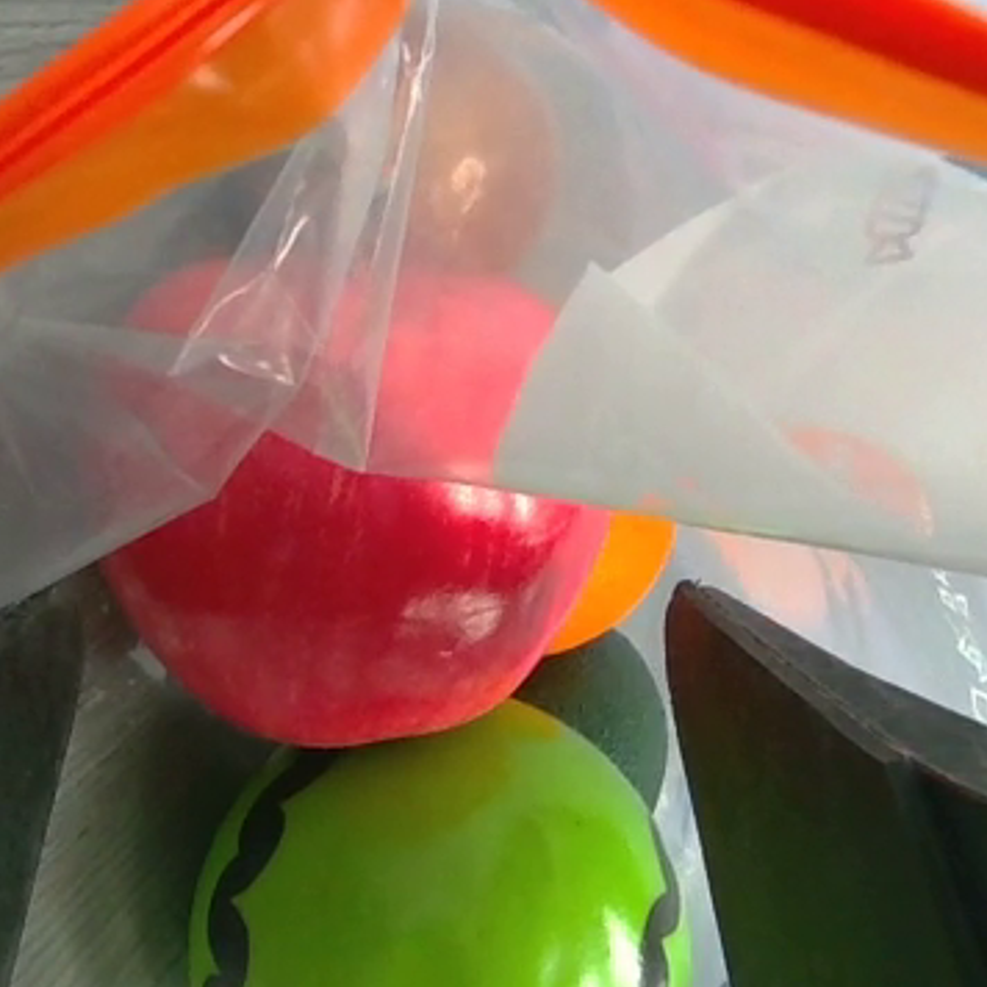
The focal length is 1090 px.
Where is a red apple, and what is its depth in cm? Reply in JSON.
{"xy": [336, 603], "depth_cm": 14.8}
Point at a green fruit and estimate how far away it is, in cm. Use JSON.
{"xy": [439, 949], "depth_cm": 14.8}
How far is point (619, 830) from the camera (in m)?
0.165
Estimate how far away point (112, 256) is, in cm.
17.4
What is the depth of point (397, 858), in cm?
15.3
